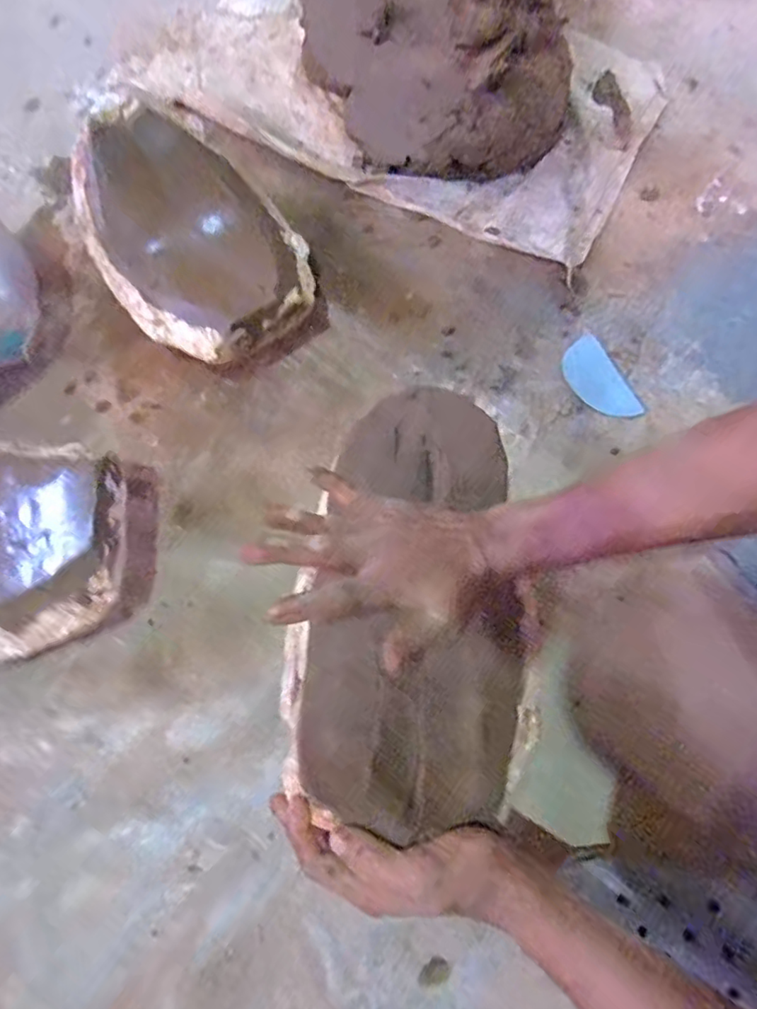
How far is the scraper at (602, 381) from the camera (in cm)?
63.5
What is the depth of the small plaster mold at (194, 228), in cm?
62.8
